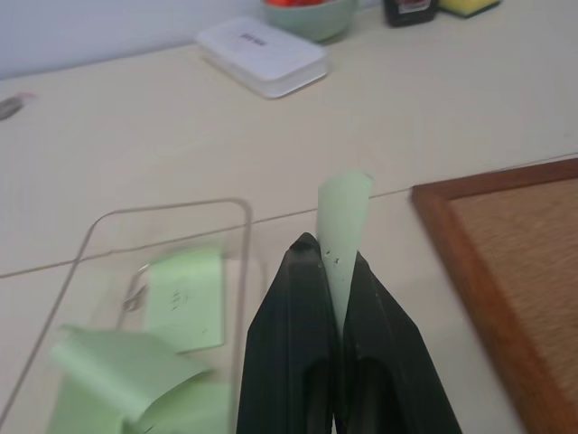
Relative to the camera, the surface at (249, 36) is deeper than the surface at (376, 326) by 14.7 inches.
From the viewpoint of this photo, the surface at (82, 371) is 6.3 inches away.
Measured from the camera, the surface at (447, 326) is 7.7 inches away.
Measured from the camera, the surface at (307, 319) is 2.5 inches away.
